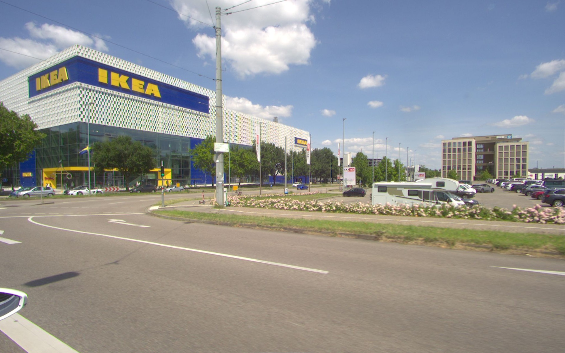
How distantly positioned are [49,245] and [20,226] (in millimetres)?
5797

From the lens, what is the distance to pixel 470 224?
970 cm

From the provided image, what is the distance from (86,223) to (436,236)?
12846 millimetres

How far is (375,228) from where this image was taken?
8.50 metres

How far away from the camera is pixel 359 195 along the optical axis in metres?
48.7

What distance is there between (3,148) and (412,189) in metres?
64.5

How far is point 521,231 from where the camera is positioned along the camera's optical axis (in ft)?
25.8

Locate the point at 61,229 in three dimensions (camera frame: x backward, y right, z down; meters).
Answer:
(-10.00, -7.68, 1.60)

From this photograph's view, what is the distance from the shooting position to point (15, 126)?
164 feet

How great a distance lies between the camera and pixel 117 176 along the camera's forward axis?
75.1 metres

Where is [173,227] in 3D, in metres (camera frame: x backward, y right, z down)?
(-10.47, -3.97, 1.60)

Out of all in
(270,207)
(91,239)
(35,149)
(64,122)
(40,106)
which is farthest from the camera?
(40,106)

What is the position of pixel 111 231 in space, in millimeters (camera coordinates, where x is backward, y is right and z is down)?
(-9514, -5631, 1573)

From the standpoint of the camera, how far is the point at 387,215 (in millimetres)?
12653

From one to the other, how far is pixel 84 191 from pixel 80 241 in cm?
4007

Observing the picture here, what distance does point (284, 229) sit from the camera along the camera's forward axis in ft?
31.4

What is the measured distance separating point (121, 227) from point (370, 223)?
8.91 metres

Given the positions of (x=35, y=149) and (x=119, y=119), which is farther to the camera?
(x=119, y=119)

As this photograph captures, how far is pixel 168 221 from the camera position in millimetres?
12544

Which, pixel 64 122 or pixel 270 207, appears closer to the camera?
pixel 270 207

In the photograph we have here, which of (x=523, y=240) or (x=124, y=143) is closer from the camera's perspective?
(x=523, y=240)

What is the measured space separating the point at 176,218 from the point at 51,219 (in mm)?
5814

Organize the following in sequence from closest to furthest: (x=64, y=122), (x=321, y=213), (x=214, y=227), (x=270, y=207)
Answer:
(x=214, y=227) → (x=321, y=213) → (x=270, y=207) → (x=64, y=122)
